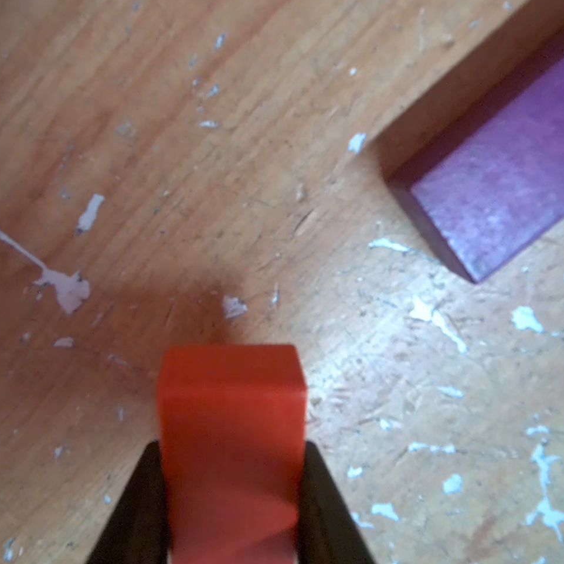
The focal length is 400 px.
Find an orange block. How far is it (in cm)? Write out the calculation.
Location: (231, 393)
Endpoints: (163, 474), (301, 474)
Apparent span = 301 - 163 = 138 px
Physical span ≈ 2.8 cm
Distance = focal length * physical span / apparent span = 400 * 2.8 / 138 = 8.1 cm
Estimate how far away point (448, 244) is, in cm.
8.9
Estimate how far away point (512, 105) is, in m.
0.082
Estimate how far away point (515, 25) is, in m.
0.091
